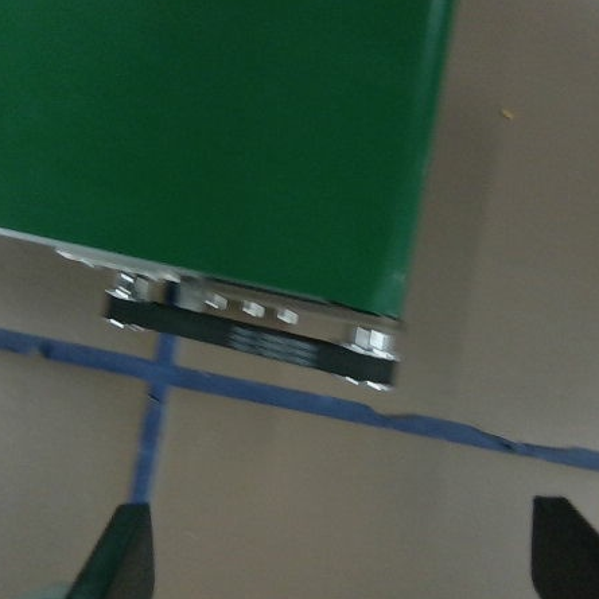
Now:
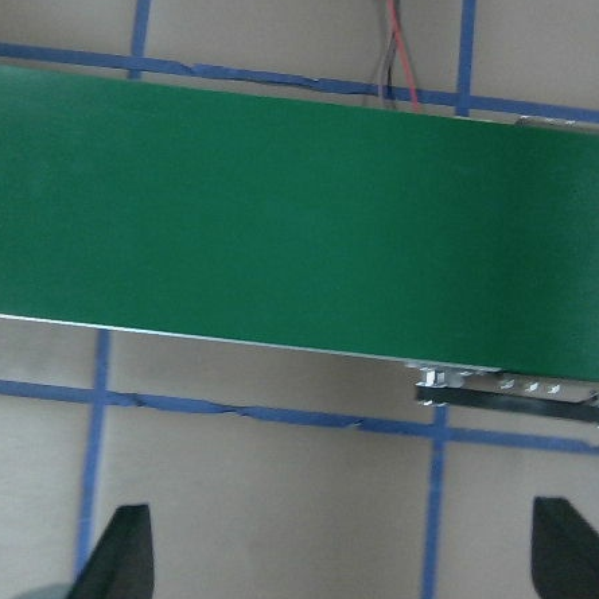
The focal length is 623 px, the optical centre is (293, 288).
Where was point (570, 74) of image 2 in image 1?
out of view
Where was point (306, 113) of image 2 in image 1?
out of view
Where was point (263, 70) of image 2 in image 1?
out of view
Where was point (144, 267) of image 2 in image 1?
out of view
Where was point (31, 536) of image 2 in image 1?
out of view
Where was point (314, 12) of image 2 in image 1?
out of view
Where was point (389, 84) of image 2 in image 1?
out of view
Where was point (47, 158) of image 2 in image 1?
out of view
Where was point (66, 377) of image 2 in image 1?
out of view
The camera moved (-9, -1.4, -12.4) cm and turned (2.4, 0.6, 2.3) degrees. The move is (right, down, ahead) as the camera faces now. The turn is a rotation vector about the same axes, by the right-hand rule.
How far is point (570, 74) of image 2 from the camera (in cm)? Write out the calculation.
Match in image 1: out of view, so can't triangulate
Estimated depth ≈ 46.7 cm
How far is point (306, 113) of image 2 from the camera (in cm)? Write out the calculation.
Match in image 1: out of view, so can't triangulate
Estimated depth ≈ 37.1 cm
